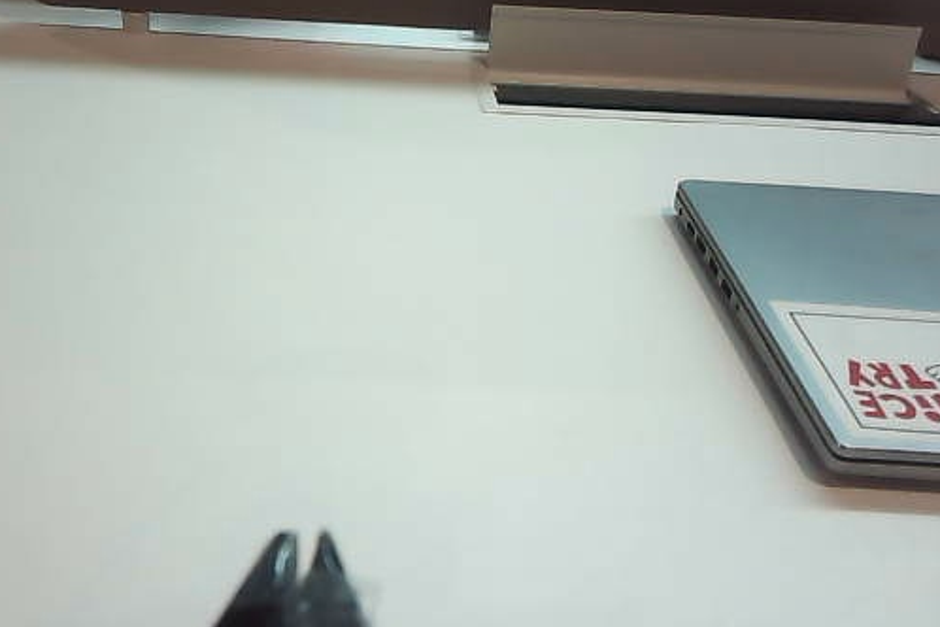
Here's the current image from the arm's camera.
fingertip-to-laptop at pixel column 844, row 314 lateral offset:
Right: 21.6 cm
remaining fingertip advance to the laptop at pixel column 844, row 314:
26.3 cm
